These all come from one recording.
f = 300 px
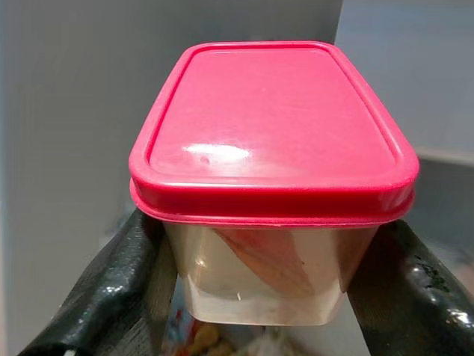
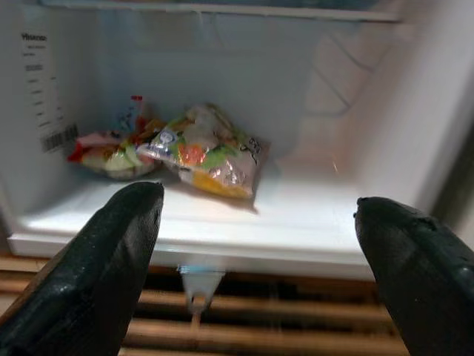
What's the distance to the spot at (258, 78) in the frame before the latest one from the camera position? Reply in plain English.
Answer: Maybe 9.4 cm.
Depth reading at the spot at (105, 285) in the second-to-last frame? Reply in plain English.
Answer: Close to 5.7 cm.
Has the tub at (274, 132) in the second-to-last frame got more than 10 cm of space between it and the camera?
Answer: no
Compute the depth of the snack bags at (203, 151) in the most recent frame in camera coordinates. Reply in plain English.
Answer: About 31.8 cm from the camera.
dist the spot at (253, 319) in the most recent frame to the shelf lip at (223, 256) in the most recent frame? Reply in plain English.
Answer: About 5.8 cm.
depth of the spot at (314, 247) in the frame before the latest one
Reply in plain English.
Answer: Roughly 7.1 cm from the viewpoint.
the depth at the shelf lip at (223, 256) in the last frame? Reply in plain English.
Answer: That's 26.9 cm.
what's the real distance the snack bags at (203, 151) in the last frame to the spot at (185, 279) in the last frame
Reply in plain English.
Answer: The distance is about 12.9 cm.
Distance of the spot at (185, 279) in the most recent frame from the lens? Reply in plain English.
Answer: Close to 27.4 cm.
